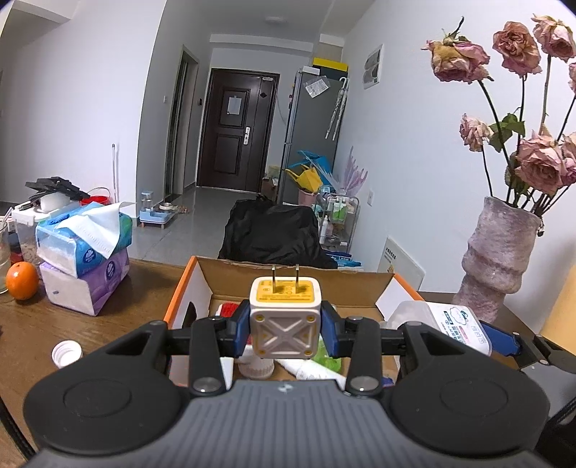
- Pixel (190,18) or pixel (223,200): which one is farther away from the camera?
- Pixel (223,200)
- Which is more close to camera, pixel (327,232) or pixel (268,223)?
- Pixel (268,223)
- What's the distance from my viewpoint to pixel (270,182)? Report lengths in centimetres.
- 401 centimetres
- Tell me the distance between the camera and pixel (410,208). Report lengths in centimetres.
- 119 centimetres
- Distance, pixel (190,18) to pixel (270,182)? Report lengths in centimetres.
- 267 centimetres
- Report the depth value at pixel (156,255). Report lengths in centimetres.
- 196 centimetres
